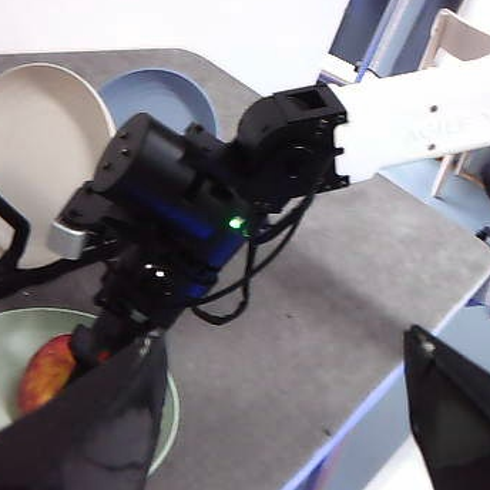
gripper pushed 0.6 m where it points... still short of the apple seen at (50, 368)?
No

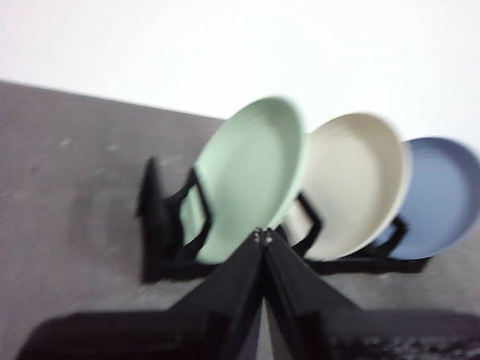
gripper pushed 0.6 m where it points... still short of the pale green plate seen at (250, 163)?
No

